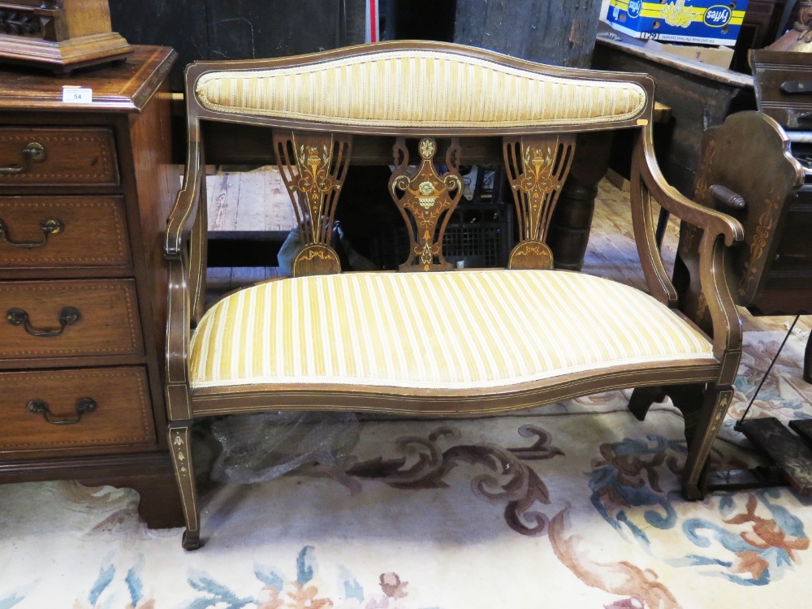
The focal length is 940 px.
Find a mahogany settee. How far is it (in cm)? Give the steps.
Position in the image: (429, 298)
Edge pixels: (169, 229), (725, 286)
Span in pixels = sqrt((725 - 169)^2 + (286 - 229)^2) = 559 px
Actual span: about 120.3 cm
Distance = focal length * actual span / span in pixels = 940 * 120.3 / 559 = 202.3 cm
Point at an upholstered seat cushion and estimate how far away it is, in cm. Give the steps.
Position in the image: (433, 330)
Edge pixels: (193, 334), (697, 330)
Span in pixels = sqrt((697 - 193)^2 + (334 - 330)^2) = 504 px
Actual span: about 104.2 cm
Distance = focal length * actual span / span in pixels = 940 * 104.2 / 504 = 194.3 cm
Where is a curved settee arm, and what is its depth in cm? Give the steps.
Position in the image: (708, 252)
Edge pixels: (637, 140), (735, 376)
Span in pixels = sqrt((735 - 637)^2 + (376 - 140)^2) = 256 px
Actual span: about 55.0 cm
Distance = focal length * actual span / span in pixels = 940 * 55.0 / 256 = 202.0 cm
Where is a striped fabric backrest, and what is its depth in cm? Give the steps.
Position in the image: (418, 91)
Edge pixels: (187, 84), (649, 97)
Span in pixels = sqrt((649 - 187)^2 + (97 - 84)^2) = 462 px
Actual span: about 101.5 cm
Distance = focal length * actual span / span in pixels = 940 * 101.5 / 462 = 206.5 cm
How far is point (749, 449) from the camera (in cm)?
232.8
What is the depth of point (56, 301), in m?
1.775
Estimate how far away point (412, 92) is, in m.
2.073
